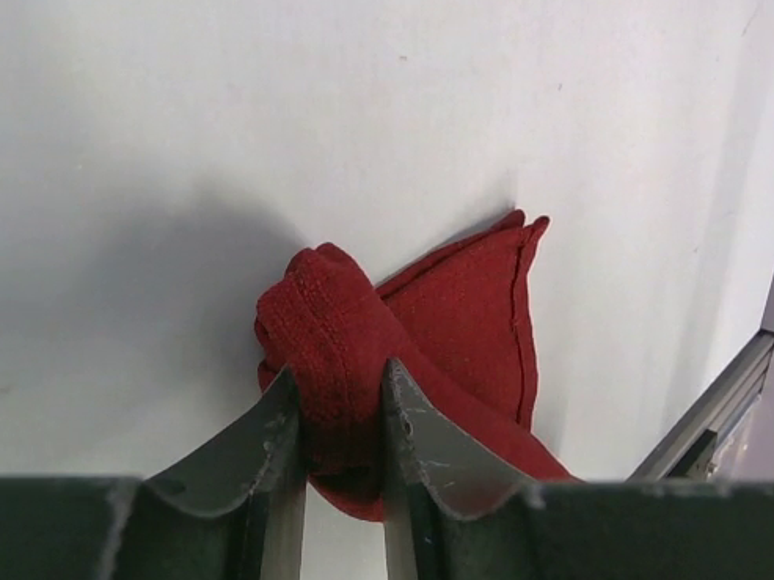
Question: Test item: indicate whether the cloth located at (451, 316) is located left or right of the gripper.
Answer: Right, as far as I can tell.

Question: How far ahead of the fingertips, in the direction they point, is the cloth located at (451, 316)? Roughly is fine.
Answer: 4 centimeters from the fingertips.

